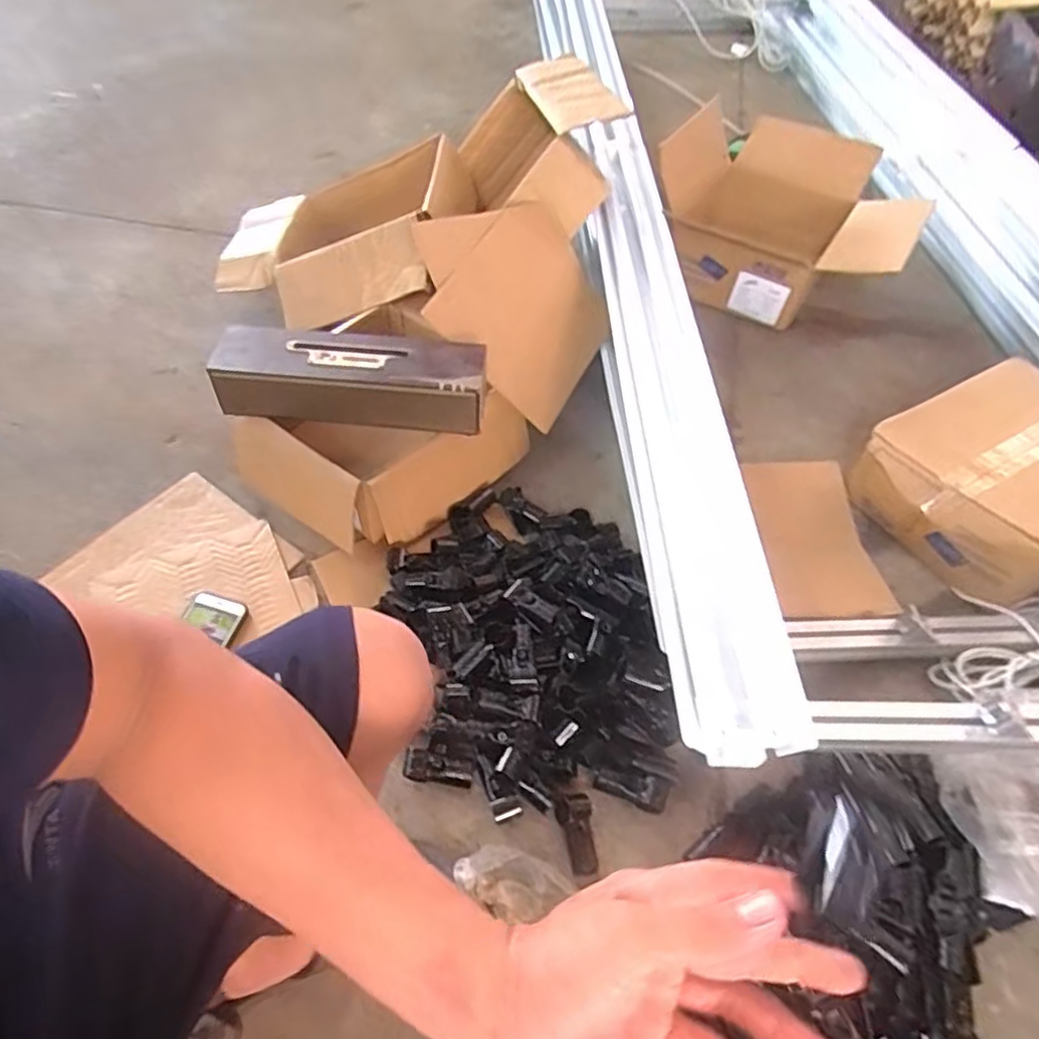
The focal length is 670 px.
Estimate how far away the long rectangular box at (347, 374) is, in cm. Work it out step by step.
Edges: (206, 366), (485, 388)
Real size: about 39.4 cm
Size in pixels = sqrt((485 - 206)^2 + (388 - 366)^2) = 280 px
Depth = focal length * real size / size in pixels = 670 * 39.4 / 280 = 94.3 cm
